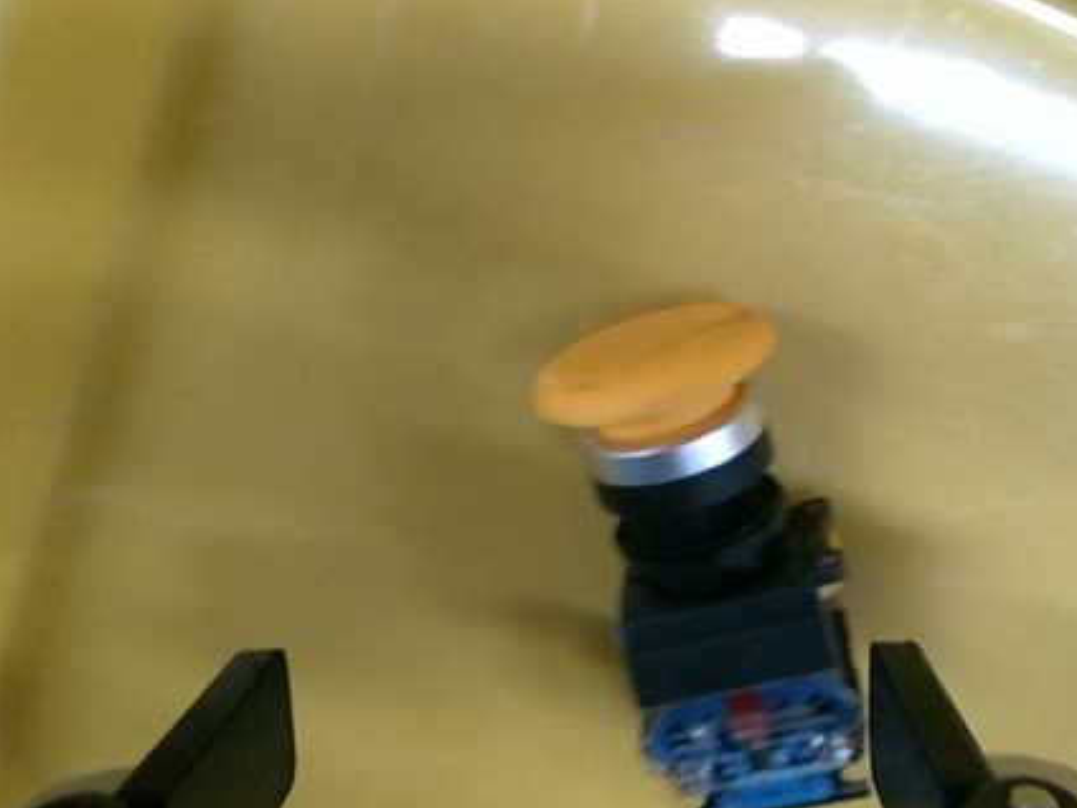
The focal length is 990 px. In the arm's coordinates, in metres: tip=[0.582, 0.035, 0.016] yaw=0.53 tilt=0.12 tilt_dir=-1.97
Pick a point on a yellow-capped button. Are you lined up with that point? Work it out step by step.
Yellow-capped button: pixel (702, 542)
Where the gripper would land: (596, 609)
Offset right in the image ≈ 0.020 m
Offset up in the image ≈ 0.026 m
Image right, in the arm's axes = (cos(yaw), sin(yaw)) = (cos(0.53), sin(0.53)) = (0.863, 0.506)
Image up, in the arm's axes = (-sin(yaw), cos(yaw)) = (-0.506, 0.863)
Move = offset right * image right + offset up * image up = 0.020 * (0.863, 0.506) + 0.026 * (-0.506, 0.863) = (0.004, 0.033) m
New position = tip + move = (0.582, 0.035) + (0.004, 0.033) = (0.586, 0.068) m
Length of the move = sqrt(0.004^2 + 0.033^2) = 0.033 m
Lined up (within 0.02 m)? 0.033 >= 0.02, so no
